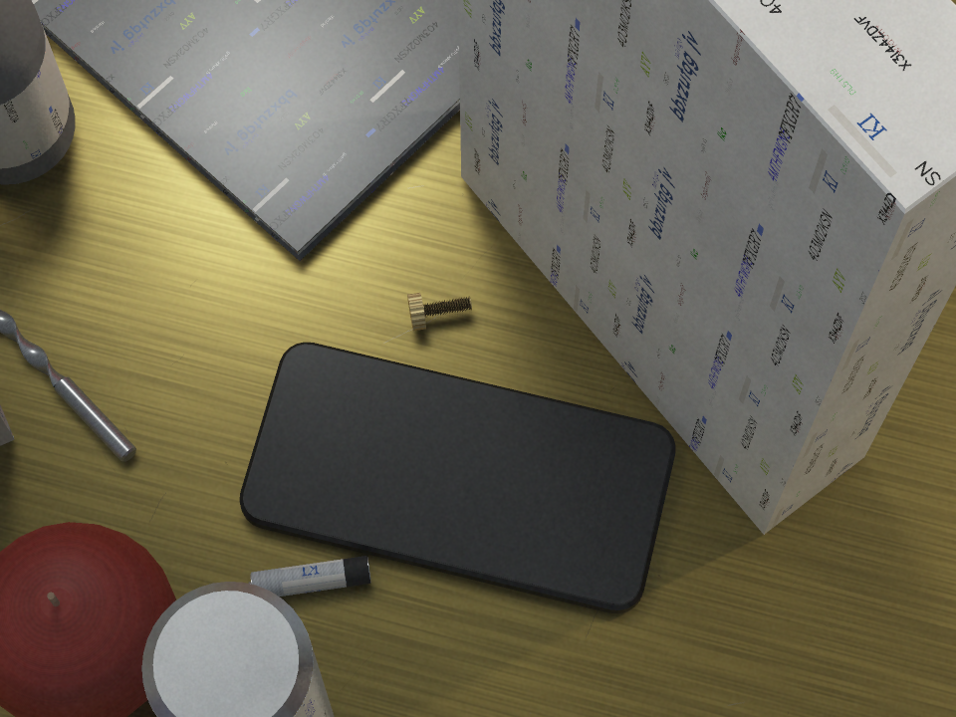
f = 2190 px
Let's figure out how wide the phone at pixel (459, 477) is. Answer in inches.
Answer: roughly 3.0 in
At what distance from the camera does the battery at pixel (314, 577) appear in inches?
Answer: 32.0 in.
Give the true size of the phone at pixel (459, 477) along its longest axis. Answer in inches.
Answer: It comes to about 6.1 in.
